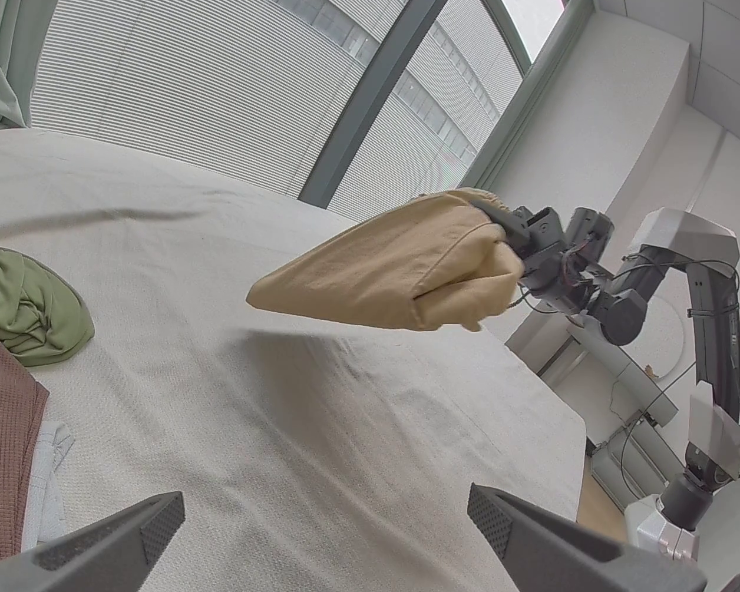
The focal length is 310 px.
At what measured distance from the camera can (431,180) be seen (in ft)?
6.311

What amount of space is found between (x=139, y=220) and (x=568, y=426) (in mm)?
1204

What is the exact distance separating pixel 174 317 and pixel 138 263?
0.382 feet

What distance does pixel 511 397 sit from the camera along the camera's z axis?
2.282 feet

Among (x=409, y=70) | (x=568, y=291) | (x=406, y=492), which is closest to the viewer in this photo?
(x=406, y=492)

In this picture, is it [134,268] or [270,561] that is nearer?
[270,561]

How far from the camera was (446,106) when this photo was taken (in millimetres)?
1649

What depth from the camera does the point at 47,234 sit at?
0.852ft

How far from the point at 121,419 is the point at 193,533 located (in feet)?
0.341

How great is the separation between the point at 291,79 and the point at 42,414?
1.431 meters

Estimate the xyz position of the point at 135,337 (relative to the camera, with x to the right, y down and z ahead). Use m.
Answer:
(-0.225, 0.034, 0.239)

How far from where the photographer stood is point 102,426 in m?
0.156

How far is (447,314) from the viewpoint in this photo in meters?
0.210

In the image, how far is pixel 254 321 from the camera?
1.230 ft

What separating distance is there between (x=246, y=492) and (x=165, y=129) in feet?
4.052

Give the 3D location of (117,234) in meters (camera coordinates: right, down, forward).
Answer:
(-0.360, -0.104, 0.353)

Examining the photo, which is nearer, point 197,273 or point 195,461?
point 195,461

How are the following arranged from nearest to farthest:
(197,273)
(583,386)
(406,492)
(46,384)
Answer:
(46,384) → (406,492) → (197,273) → (583,386)

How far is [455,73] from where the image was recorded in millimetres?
1552

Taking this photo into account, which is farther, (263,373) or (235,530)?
(263,373)

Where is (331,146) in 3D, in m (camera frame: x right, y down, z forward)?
(-0.173, -0.749, 1.459)

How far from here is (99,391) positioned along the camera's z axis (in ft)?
0.573

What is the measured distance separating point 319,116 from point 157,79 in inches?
28.94
